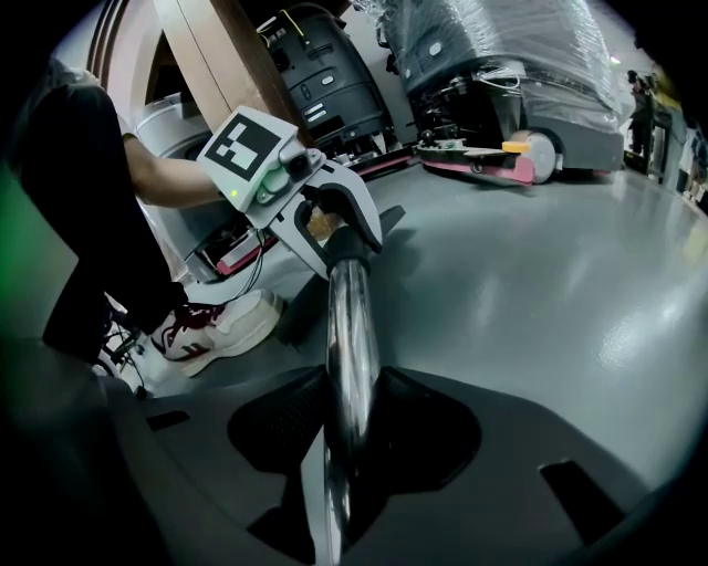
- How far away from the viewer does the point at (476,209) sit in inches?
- 10.9 inches
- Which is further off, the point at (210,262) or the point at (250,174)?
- the point at (210,262)
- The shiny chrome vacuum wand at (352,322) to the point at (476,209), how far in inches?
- 13.5 inches
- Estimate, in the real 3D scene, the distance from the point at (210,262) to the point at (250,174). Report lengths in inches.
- 22.3 inches
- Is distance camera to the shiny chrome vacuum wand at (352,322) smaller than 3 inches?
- nope
